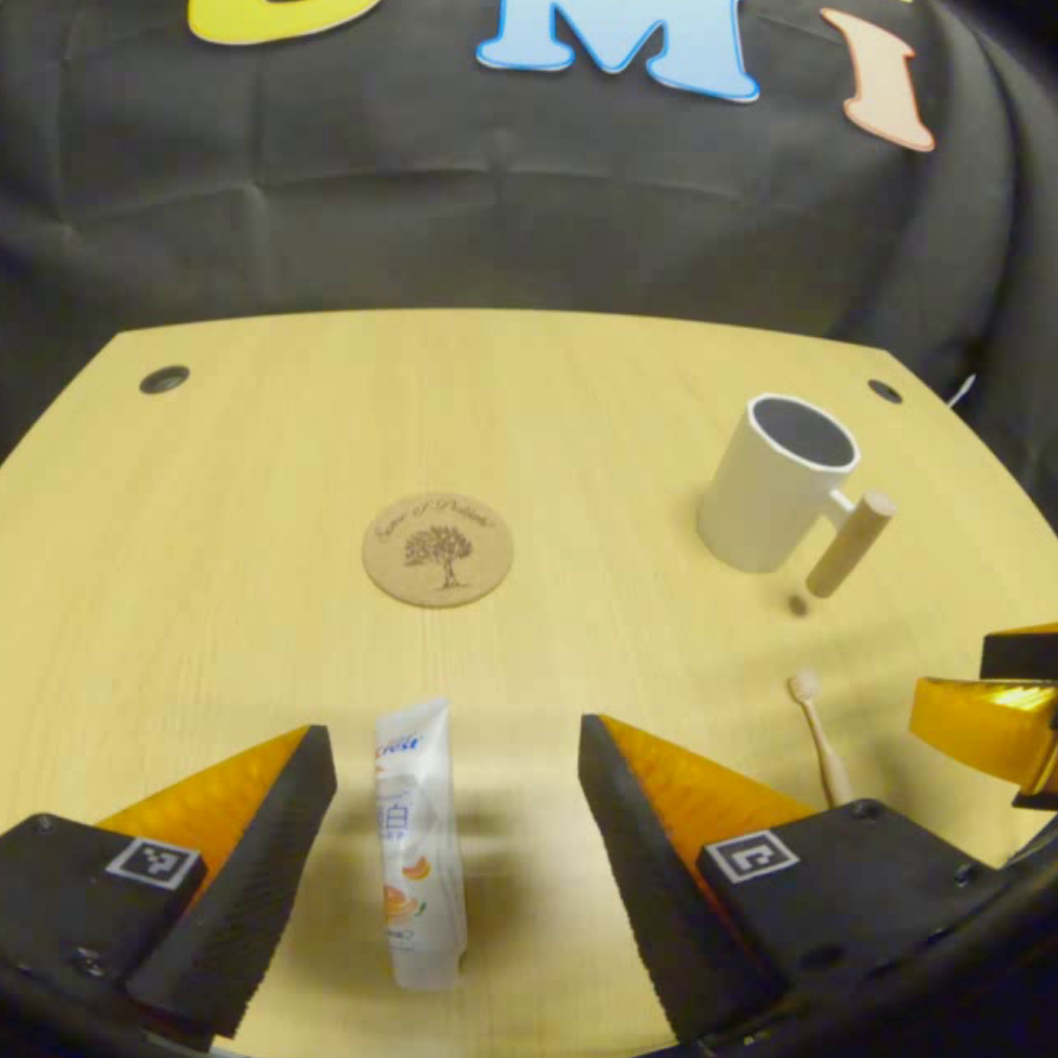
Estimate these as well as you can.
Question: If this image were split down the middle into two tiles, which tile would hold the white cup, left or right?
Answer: right

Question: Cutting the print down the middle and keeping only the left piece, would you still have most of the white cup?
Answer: no

